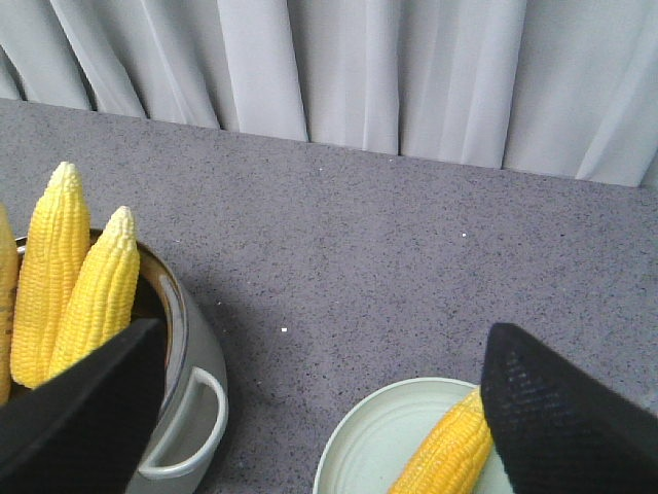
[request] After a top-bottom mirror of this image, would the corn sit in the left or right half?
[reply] Right.
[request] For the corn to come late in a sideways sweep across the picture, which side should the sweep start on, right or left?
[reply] Left.
